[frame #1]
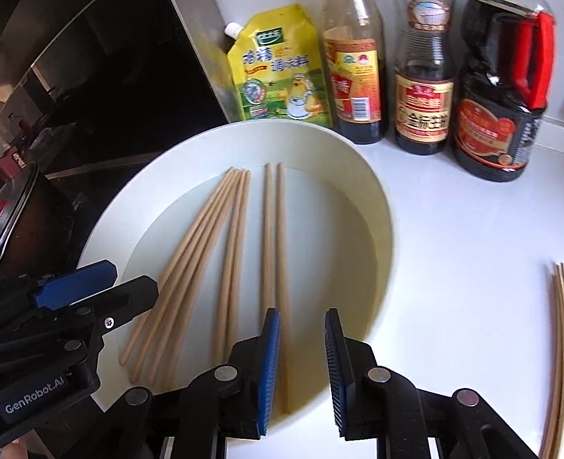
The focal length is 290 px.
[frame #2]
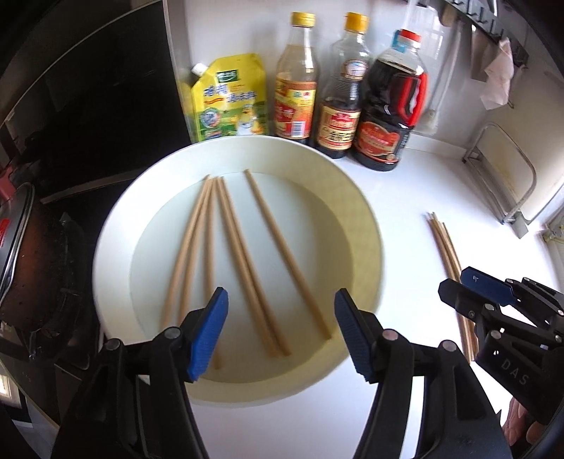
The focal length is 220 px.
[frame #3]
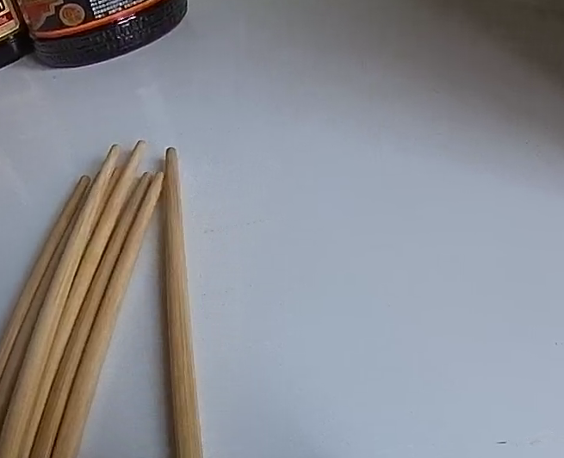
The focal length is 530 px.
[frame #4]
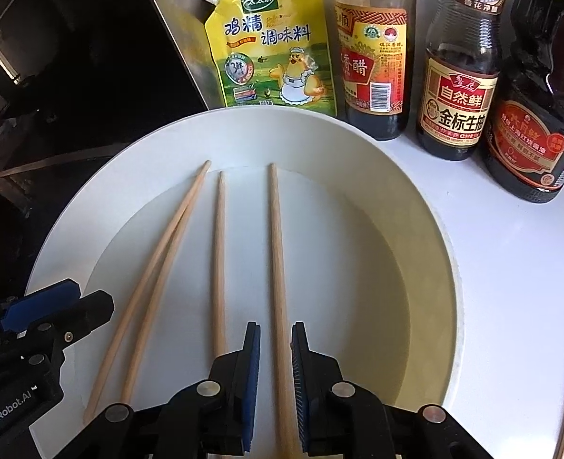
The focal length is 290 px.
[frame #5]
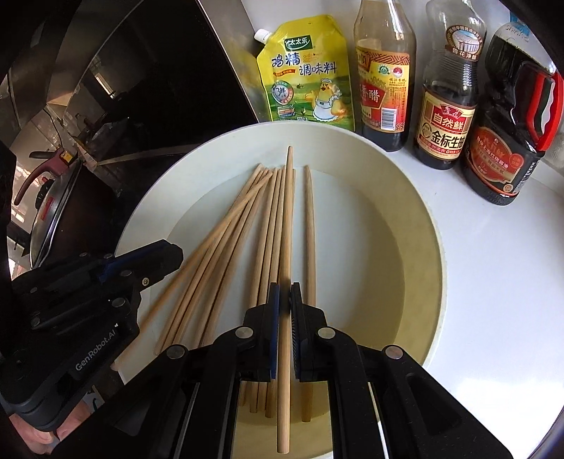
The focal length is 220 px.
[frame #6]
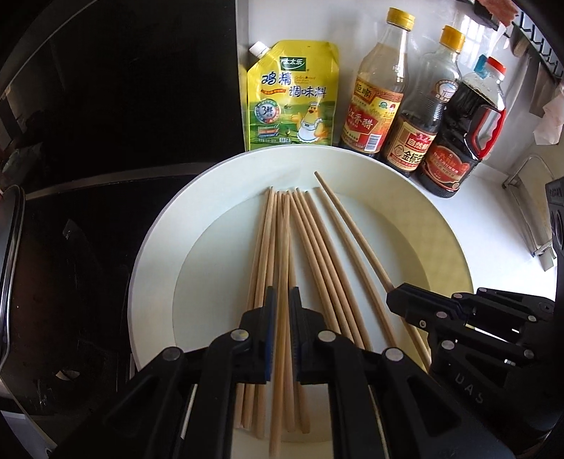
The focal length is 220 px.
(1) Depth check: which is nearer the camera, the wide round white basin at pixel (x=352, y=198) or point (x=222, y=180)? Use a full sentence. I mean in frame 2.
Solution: Measured from the camera, the closer of the wide round white basin at pixel (x=352, y=198) and point (x=222, y=180) is the wide round white basin at pixel (x=352, y=198).
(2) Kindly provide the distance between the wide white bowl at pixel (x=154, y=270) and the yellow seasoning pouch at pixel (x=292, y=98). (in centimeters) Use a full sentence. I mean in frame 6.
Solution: The actual distance between the wide white bowl at pixel (x=154, y=270) and the yellow seasoning pouch at pixel (x=292, y=98) is close to 26.8 centimeters.
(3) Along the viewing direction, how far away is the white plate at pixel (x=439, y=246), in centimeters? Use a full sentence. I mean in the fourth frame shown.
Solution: The range from the camera to the white plate at pixel (x=439, y=246) is 12.3 centimeters.
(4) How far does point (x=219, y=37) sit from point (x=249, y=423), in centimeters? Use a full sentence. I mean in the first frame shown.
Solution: The direct distance between point (x=249, y=423) and point (x=219, y=37) works out to 39.7 centimeters.
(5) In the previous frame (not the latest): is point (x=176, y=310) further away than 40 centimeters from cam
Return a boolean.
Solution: false
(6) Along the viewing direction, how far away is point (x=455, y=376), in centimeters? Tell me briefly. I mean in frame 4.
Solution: The camera's distance to point (x=455, y=376) comes out to 8.9 centimeters.
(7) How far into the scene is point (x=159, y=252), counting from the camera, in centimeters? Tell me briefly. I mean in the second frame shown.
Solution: Looking through the camera, point (x=159, y=252) is about 22.7 centimeters away.
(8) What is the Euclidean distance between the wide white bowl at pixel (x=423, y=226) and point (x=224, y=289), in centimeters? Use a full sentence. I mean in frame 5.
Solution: The estimated distance from point (x=224, y=289) to the wide white bowl at pixel (x=423, y=226) is 16.8 centimeters.
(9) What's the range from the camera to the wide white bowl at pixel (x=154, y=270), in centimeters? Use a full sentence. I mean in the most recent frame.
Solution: The distance from the camera to the wide white bowl at pixel (x=154, y=270) is 15.3 centimeters.
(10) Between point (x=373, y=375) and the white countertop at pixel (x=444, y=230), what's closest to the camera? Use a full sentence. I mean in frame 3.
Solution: Of the white countertop at pixel (x=444, y=230) and point (x=373, y=375), the one nearer the lens is point (x=373, y=375).
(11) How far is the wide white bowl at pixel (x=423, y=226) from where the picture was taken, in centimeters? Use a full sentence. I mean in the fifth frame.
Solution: Looking through the camera, the wide white bowl at pixel (x=423, y=226) is about 12.0 centimeters away.
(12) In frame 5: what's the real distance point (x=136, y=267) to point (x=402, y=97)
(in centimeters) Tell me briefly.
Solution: As the crow flies, point (x=136, y=267) to point (x=402, y=97) is 27.2 centimeters.
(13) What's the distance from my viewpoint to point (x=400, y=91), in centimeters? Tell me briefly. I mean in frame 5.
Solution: From the lens, point (x=400, y=91) is about 15.7 centimeters away.
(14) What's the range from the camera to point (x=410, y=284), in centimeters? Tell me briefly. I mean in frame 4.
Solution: Point (x=410, y=284) lies at roughly 16.1 centimeters from the camera.
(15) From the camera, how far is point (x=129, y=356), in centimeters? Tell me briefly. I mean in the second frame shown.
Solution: Measured from the camera, point (x=129, y=356) is 6.0 centimeters away.
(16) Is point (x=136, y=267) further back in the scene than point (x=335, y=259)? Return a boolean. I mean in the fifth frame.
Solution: false
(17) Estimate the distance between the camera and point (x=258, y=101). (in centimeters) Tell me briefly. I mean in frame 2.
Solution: Point (x=258, y=101) is at a depth of 31.3 centimeters.
